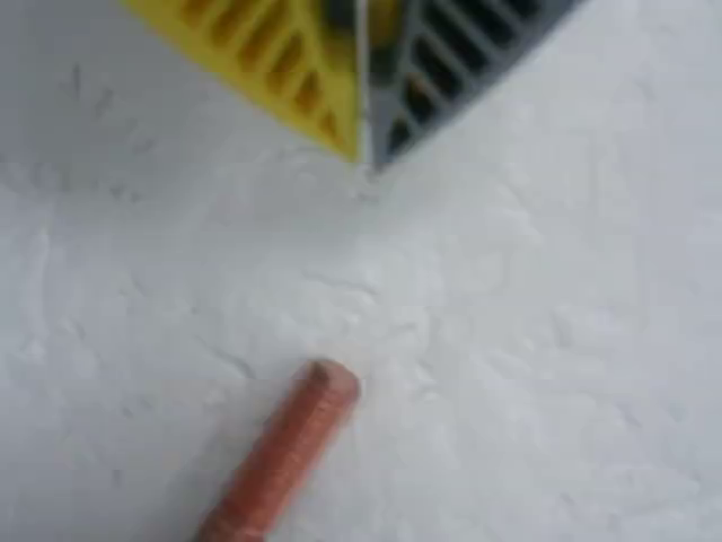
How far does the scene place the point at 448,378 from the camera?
0.15 metres

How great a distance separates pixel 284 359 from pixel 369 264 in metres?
0.04

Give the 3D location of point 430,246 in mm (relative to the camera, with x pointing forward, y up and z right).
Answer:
(154, 5, 24)

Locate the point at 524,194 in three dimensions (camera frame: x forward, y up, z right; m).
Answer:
(0.156, 0.021, 0.053)

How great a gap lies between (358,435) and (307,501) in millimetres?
22

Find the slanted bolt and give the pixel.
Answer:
(282, 452)

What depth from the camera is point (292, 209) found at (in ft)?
0.50

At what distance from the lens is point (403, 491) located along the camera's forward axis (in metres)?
0.14

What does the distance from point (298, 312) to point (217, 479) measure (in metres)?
0.05

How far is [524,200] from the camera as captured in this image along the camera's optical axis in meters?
0.16

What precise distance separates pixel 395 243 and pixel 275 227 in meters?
0.04

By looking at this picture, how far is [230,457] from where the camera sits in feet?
0.46

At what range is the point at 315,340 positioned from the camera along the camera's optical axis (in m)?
0.15

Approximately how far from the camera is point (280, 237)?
0.499 ft

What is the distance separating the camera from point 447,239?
0.15 meters
